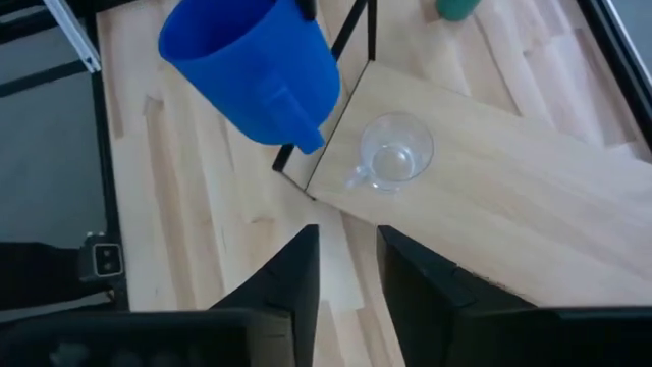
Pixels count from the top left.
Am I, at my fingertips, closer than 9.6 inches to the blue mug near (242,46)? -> yes
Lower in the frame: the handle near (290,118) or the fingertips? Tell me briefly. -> The fingertips are lower in the frame.
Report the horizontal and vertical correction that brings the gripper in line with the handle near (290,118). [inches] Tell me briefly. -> 1 inch to the left and 1 inch up.
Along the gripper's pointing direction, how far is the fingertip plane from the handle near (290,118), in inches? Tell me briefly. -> Looks like 3 inches.
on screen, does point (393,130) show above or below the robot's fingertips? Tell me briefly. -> In the image, point (393,130) is above the robot's fingertips.
